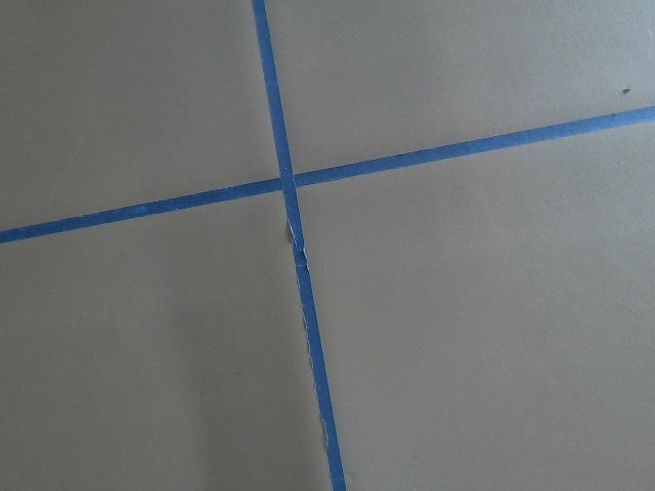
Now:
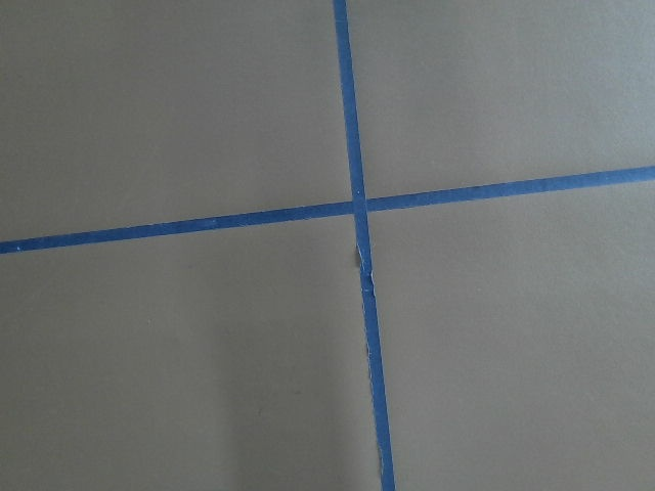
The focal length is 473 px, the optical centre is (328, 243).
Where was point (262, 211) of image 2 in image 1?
[191, 194]
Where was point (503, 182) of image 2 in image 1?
[426, 148]
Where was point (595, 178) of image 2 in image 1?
[515, 138]
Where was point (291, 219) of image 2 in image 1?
[220, 200]
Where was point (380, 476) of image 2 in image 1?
[325, 449]
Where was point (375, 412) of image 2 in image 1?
[316, 386]
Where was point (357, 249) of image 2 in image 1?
[288, 225]
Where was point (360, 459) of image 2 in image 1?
[305, 434]
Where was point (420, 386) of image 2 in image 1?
[358, 356]
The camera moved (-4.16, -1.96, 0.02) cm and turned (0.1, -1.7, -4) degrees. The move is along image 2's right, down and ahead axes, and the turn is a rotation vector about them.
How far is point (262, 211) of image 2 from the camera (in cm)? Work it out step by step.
In image 1: (191, 194)
Lens distortion: small
Without the rotation = (191, 194) rotated by (-0.1, 1.7, 4) degrees = (210, 186)
Disparity in x = 210 - 262 = -52 px
Pixels from centre = 210 - 328 = -118 px
Depth = (focal length · move right - pixels from centre · move ahead) / disparity = (473 · (-4.16) - (-118) · 0.02) / (-52) = (-1967.68 - (-2.36)) / (-52) = -1965.32 / (-52) = 37.8 cm
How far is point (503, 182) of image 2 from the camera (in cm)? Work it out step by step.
In image 1: (426, 148)
Lens distortion: small
Without the rotation = (426, 148) rotated by (-0.1, 1.7, 4) degrees = (447, 156)
Disparity in x = 447 - 503 = -56 px
Pixels from centre = 447 - 328 = 119 px
Depth = (focal length · move right - pixels from centre · move ahead) / disparity = (473 · (-4.16) - 119 · 0.02) / (-56) = (-1967.68 - 2.38) / (-56) = -1970.06 / (-56) = 35.2 cm
